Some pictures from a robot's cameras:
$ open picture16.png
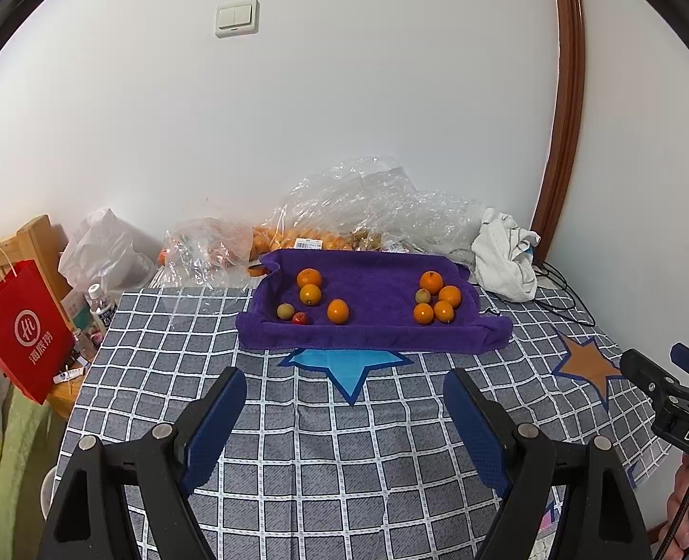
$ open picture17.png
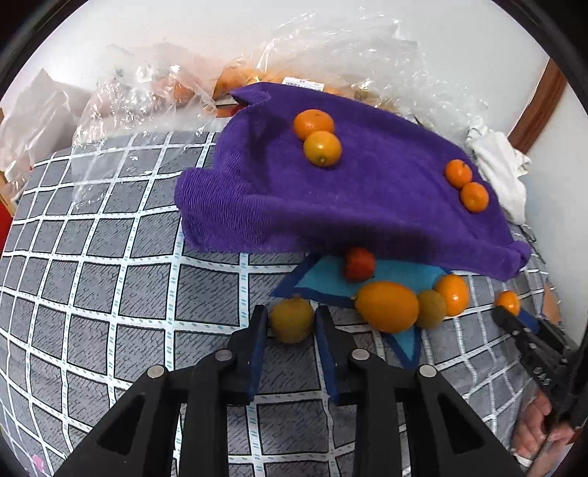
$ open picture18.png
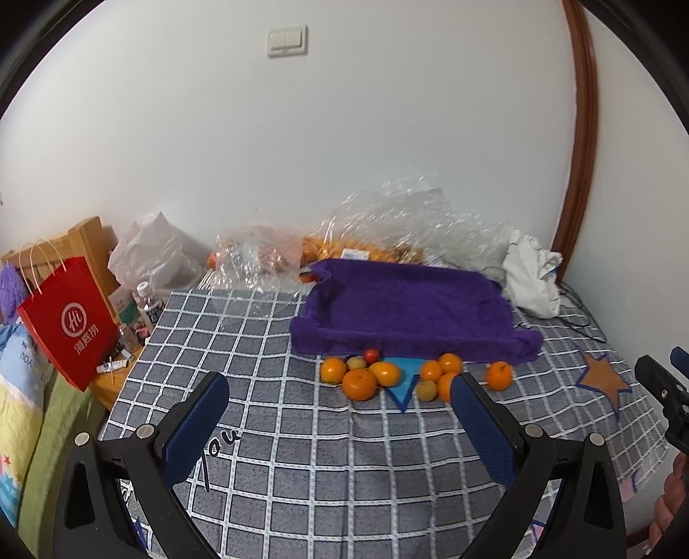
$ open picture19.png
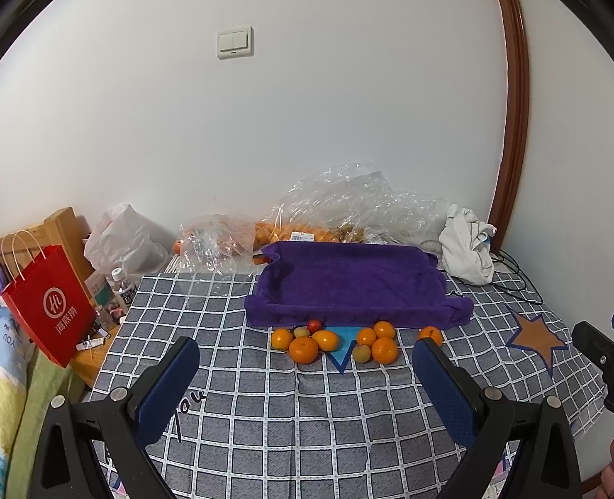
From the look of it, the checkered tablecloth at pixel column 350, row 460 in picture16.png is twenty-six centimetres from the camera.
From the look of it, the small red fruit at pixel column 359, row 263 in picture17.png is thirteen centimetres from the camera.
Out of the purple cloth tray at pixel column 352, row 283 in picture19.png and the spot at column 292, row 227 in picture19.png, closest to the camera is the purple cloth tray at pixel column 352, row 283 in picture19.png.
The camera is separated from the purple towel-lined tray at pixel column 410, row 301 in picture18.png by forty-seven centimetres.
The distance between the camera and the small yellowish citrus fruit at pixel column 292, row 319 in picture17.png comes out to eleven centimetres.
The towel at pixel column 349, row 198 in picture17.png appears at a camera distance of eighteen centimetres.
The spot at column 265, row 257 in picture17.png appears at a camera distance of fourteen centimetres.
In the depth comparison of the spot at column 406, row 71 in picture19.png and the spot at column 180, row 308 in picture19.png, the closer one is the spot at column 180, row 308 in picture19.png.
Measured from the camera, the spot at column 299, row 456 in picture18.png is twenty-four centimetres away.
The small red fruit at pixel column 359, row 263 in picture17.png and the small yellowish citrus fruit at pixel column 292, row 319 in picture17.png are five centimetres apart.
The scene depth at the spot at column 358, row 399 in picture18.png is thirty centimetres.
